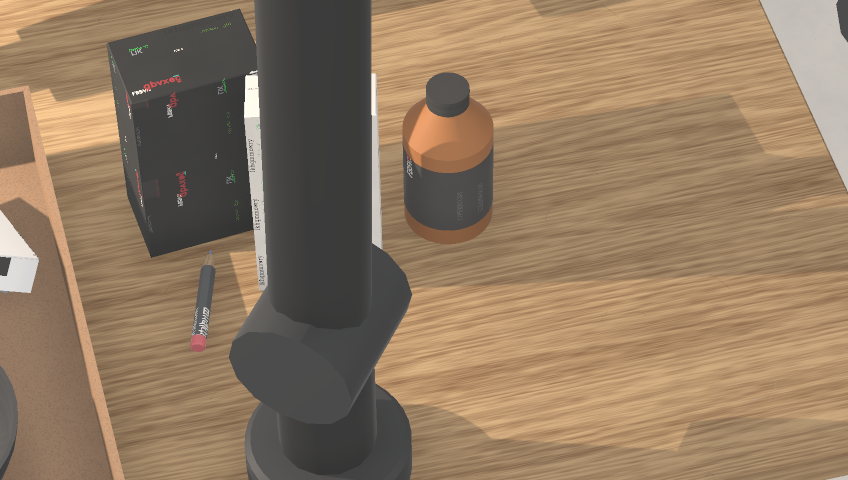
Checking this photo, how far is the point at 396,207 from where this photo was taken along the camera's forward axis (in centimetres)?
203.6

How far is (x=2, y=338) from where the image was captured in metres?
1.958

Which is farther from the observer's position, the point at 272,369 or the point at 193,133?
the point at 193,133

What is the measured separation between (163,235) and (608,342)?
320 mm

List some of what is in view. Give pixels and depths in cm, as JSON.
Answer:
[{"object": "box", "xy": [185, 129], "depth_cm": 192.1}]

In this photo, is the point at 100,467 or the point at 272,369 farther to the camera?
the point at 100,467

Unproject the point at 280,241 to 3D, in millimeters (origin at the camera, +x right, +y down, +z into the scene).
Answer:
(-85, 1, 1675)

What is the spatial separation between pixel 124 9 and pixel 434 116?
0.340 metres

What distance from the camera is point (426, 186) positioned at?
1.971 m

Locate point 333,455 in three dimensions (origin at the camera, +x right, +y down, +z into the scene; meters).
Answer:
(-0.058, 0.138, 1.826)

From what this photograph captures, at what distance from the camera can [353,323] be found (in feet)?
5.688

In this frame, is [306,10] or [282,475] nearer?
[306,10]

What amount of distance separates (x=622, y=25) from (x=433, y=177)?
267 millimetres

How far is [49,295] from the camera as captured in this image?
6.504ft

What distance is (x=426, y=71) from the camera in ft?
6.962

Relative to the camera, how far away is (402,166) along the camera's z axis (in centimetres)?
206.1

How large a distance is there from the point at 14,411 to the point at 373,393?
23.3 cm

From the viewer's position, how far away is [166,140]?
1.923 m
